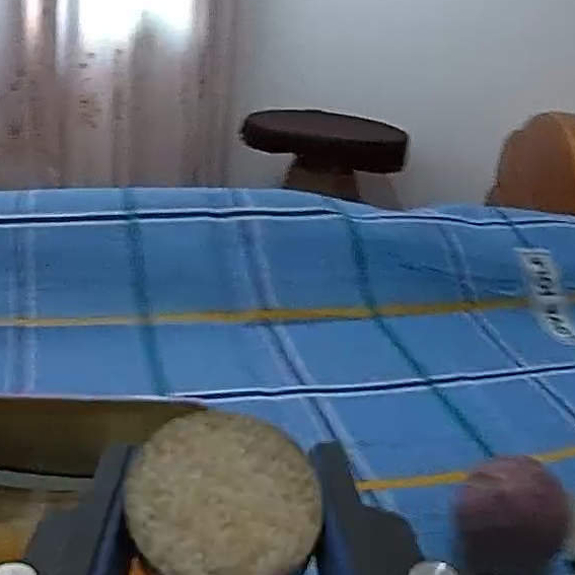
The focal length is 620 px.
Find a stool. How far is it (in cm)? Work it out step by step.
Position in the image: (328, 144)
Opposite edges: (241, 137), (402, 167)
Size in the image = √((402 − 241)² + (167 − 137)²) = 164 px
Actual size ≈ 56.3 cm
Depth = focal length × actual size ÷ size in the image = 620 × 56.3 ÷ 164 = 212.8 cm
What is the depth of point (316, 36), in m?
2.364
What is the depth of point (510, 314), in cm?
42.7
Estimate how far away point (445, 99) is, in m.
2.304
